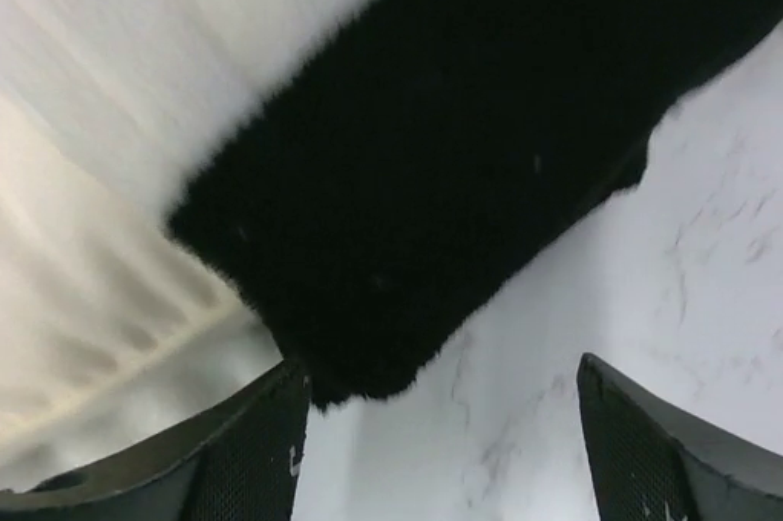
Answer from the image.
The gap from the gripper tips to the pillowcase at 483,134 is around 2.6 inches.
